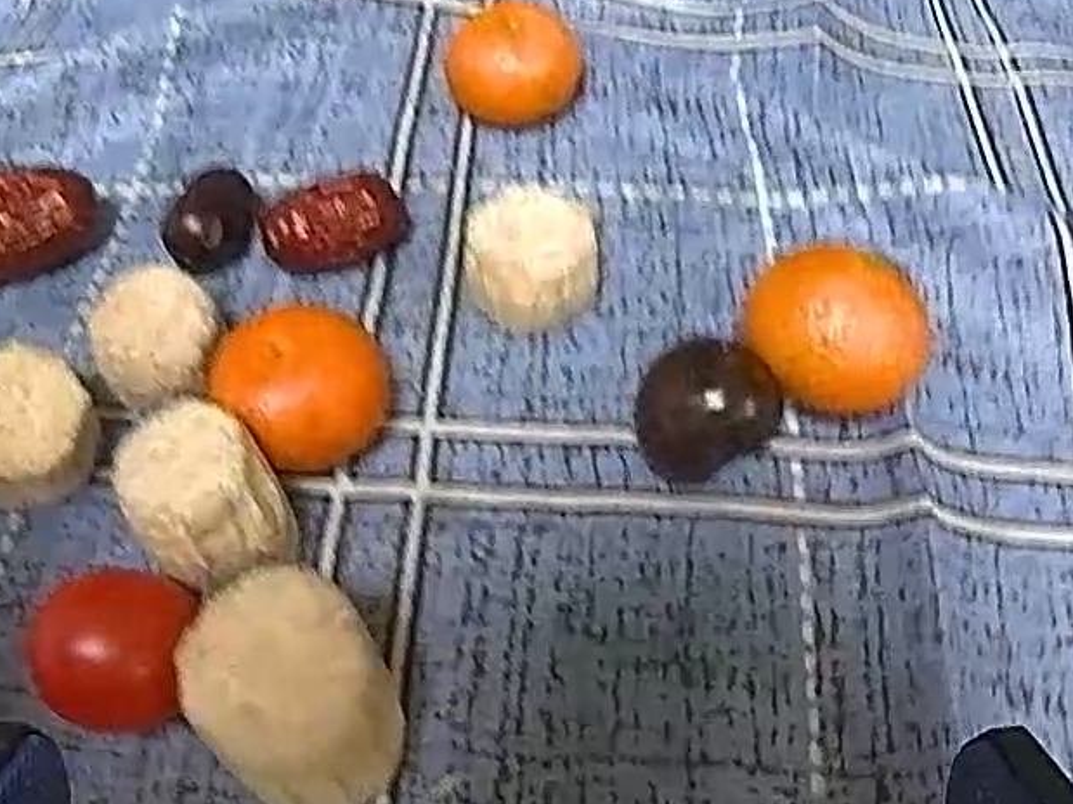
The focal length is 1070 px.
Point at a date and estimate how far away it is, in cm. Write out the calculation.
Pixel: (352, 217)
Edges: (264, 247), (402, 201)
Size in the image = √((402 - 264)² + (247 - 201)²) = 145 px
Actual size ≈ 3.2 cm
Distance = focal length · actual size / size in the image = 1070 · 3.2 / 145 = 23.6 cm
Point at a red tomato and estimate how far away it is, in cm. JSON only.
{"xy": [103, 631], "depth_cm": 16.0}
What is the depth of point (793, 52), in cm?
26.3
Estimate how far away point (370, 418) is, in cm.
19.5
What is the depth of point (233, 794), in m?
0.169
